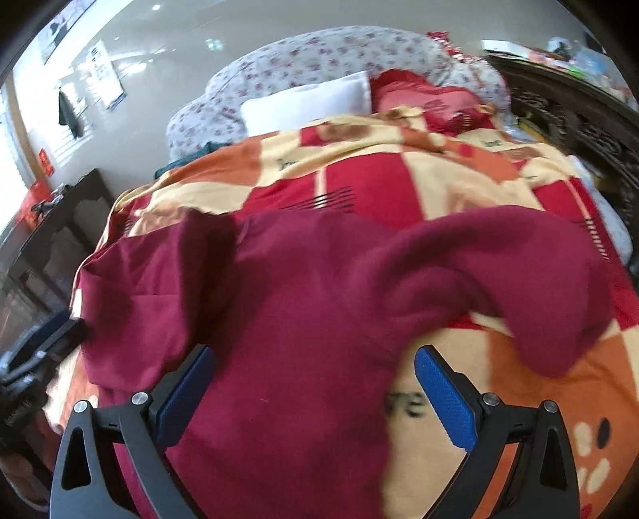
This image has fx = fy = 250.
Of the point at (417, 170) and the point at (485, 280), the camera is closer to the point at (485, 280).
Between the point at (309, 122) and the point at (249, 137), the one closer to the camera is the point at (309, 122).
The camera sees the point at (151, 329) at a depth of 0.215 m.
Straight-line distance, the point at (249, 137) to the point at (151, 329): 0.446 m.
